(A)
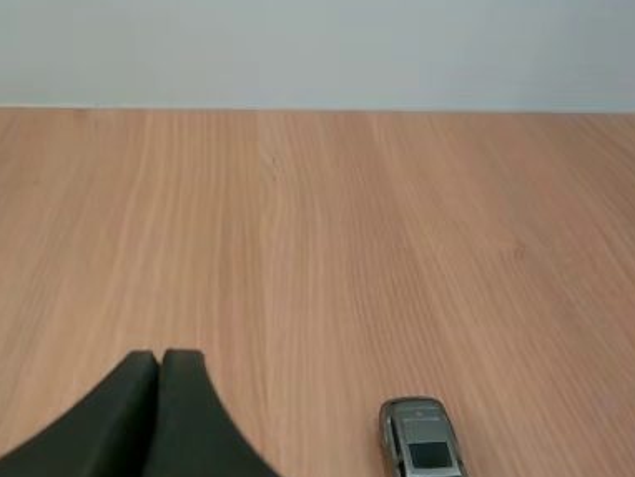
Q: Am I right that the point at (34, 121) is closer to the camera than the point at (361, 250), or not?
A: No
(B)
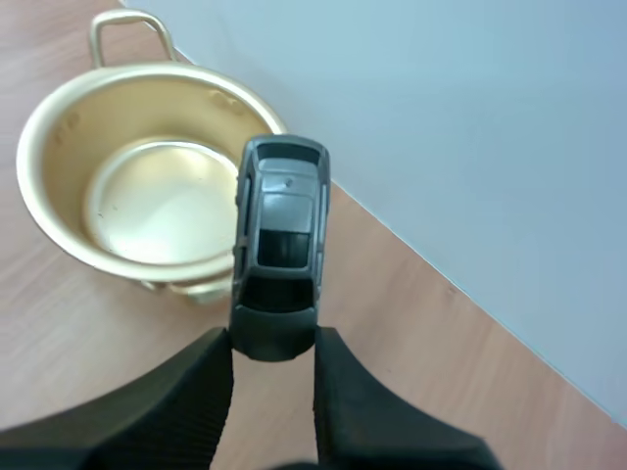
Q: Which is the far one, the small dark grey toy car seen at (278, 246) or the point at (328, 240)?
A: Looks like the point at (328, 240).
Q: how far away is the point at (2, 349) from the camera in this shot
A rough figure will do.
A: Depth: 232 millimetres.
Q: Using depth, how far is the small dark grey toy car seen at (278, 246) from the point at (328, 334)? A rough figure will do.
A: It's about 30 millimetres.
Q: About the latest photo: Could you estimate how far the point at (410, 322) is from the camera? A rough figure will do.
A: That's 313 millimetres.
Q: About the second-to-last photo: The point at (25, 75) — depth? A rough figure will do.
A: It's 440 millimetres away.
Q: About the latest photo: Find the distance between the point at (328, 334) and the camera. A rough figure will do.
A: That's 110 millimetres.
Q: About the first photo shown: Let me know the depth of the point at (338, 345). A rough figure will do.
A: The depth is 298 millimetres.
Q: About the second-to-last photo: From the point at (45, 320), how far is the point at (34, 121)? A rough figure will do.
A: Somewhere around 201 millimetres.
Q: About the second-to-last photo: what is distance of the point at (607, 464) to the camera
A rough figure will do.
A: About 264 millimetres.
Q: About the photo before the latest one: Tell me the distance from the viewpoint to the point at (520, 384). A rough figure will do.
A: It's about 291 millimetres away.
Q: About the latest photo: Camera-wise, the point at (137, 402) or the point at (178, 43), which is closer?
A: Looks like the point at (137, 402).
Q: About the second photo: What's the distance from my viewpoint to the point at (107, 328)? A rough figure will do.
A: I'd say 252 millimetres.
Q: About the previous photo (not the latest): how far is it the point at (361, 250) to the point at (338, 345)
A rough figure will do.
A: Roughly 71 millimetres in a straight line.
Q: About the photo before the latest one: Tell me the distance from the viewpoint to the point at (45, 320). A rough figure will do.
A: Around 292 millimetres.
